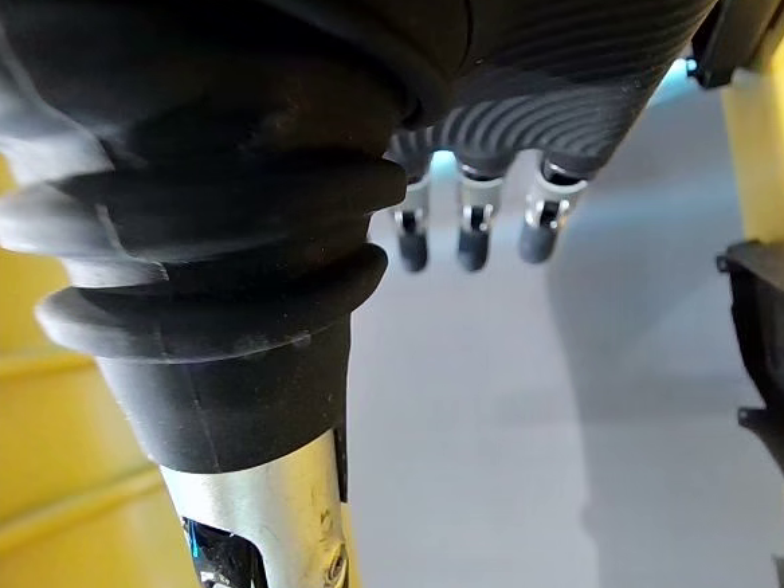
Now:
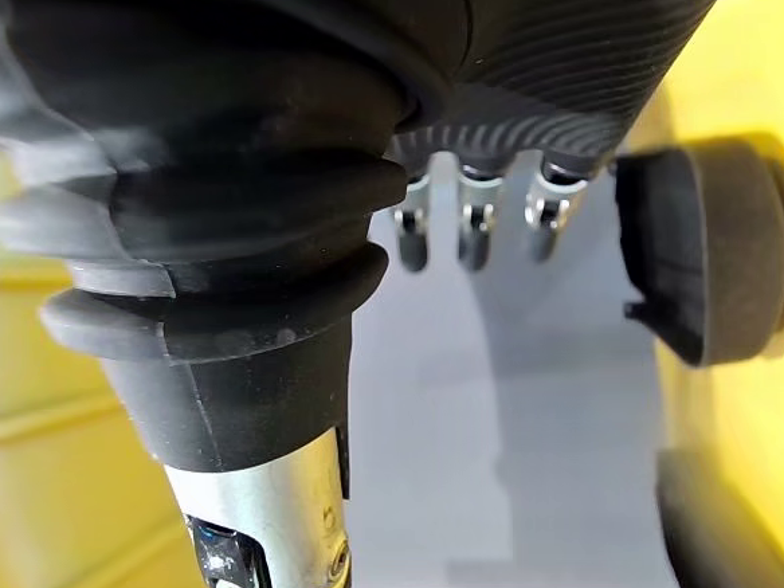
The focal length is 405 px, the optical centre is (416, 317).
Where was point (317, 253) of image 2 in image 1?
on the gripper
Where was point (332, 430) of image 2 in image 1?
on the gripper
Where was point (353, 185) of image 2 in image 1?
on the gripper
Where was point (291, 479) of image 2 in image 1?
on the gripper
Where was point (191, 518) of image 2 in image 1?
on the gripper
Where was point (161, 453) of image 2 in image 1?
on the gripper
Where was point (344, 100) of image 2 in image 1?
on the gripper
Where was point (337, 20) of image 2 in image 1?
on the gripper
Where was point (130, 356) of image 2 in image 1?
on the gripper
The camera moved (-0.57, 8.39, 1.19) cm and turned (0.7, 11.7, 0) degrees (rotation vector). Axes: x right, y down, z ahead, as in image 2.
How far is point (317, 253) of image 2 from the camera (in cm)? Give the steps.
In image 1: it moves with the camera, so can't triangulate
Depth by eye ≈ 6.3 cm
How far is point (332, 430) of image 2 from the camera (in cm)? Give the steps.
In image 1: it moves with the camera, so can't triangulate
Depth by eye ≈ 8.1 cm
